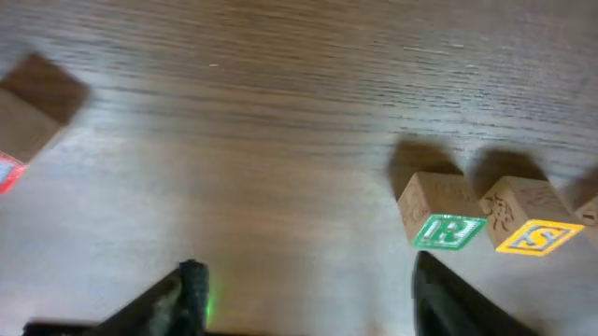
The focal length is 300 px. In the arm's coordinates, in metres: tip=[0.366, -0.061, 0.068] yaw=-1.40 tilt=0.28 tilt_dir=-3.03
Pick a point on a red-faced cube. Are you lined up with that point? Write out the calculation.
Red-faced cube: at (27, 118)
Spot straight below the gripper: (301, 133)
Gap right in the picture: about -0.126 m
Gap up in the picture: about 0.013 m
Picture right, in the arm's axes = (cos(yaw), sin(yaw)) = (cos(-1.40), sin(-1.40)) = (0.170, -0.985)
Picture up, in the arm's axes = (-sin(yaw), cos(yaw)) = (0.985, 0.170)
Move = gap right * picture right + gap up * picture up = -0.126 * (0.170, -0.985) + 0.013 * (0.985, 0.170) = (-0.009, 0.126) m
Goal = tip + move = (0.366, -0.061) + (-0.009, 0.126) = (0.357, 0.065) m
Distance to move = sqrt((-0.009)^2 + 0.126^2) = 0.126 m
Lined up (within 0.02 m)? 0.126 >= 0.02, so no
